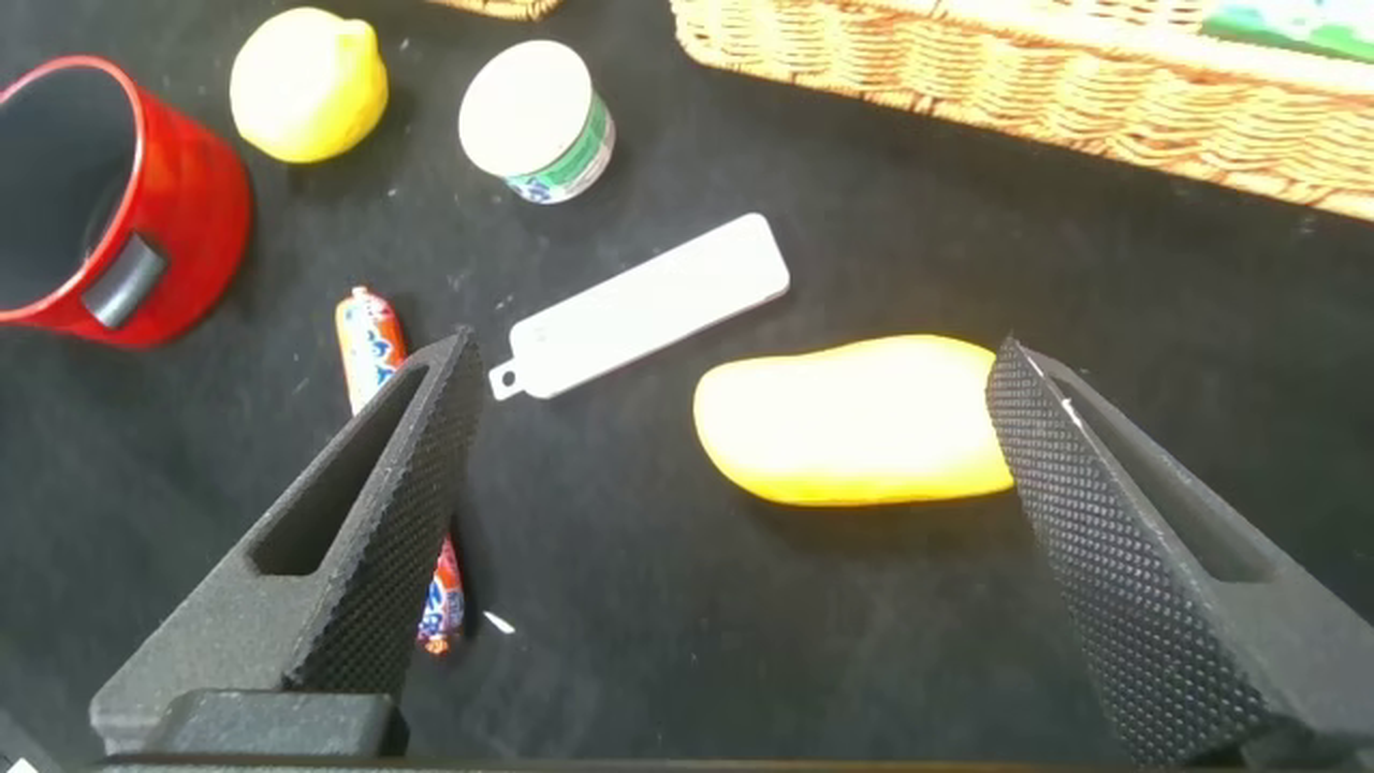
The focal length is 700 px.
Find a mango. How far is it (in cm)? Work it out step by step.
Pixel: (861, 419)
Endpoints: (840, 347), (859, 504)
Size in pixels = √((859 - 840)² + (504 - 347)²) = 158 px
Physical size ≈ 5.5 cm
Distance = focal length × physical size / size in pixels = 700 × 5.5 / 158 = 24.4 cm
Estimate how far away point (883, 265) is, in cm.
28.7
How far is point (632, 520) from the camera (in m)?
0.30
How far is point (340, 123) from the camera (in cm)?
35.5
